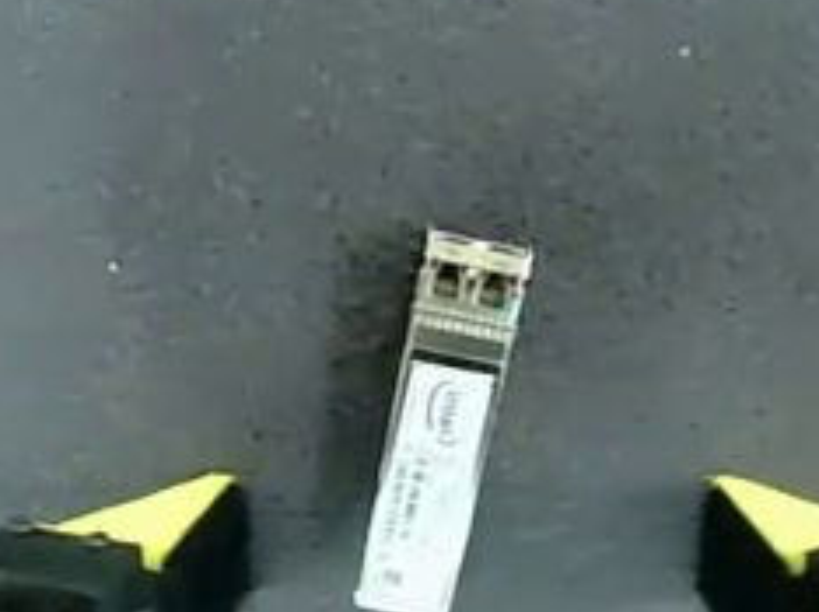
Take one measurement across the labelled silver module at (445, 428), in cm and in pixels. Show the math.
True size ≈ 1.3 cm
Edges: (393, 417), (488, 438)
Size in the image = √((488 − 393)² + (438 − 417)²) = 97 px
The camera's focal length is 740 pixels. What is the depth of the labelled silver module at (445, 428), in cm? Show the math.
Depth = focal length × true size / size in the image = 740 × 1.3 / 97 = 9.9 cm
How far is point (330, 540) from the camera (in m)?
0.10
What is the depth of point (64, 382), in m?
0.10
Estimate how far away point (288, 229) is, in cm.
10.3
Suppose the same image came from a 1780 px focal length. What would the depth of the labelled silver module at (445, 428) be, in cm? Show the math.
Depth = focal length × true size / size in the image = 1780 × 1.3 / 97 = 23.9 cm
